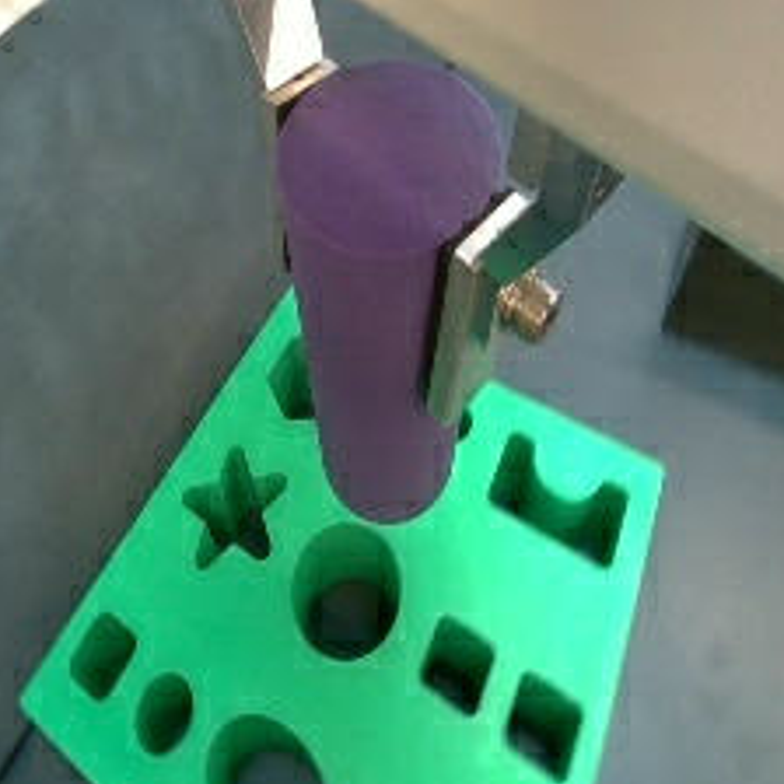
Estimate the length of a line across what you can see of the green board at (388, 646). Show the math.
Actual size ~ 23.5 cm
Edges: (128, 537), (603, 736)
Apparent size = sqrt((603 - 128)**2 + (736 - 537)**2) = 515 px
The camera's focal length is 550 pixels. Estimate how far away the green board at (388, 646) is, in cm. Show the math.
Distance = focal length * actual size / apparent size = 550 * 23.5 / 515 = 25.1 cm
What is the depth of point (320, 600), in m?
0.30
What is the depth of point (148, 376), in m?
0.35
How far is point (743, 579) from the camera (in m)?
0.30
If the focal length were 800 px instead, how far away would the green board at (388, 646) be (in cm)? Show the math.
Distance = focal length * actual size / apparent size = 800 * 23.5 / 515 = 36.5 cm
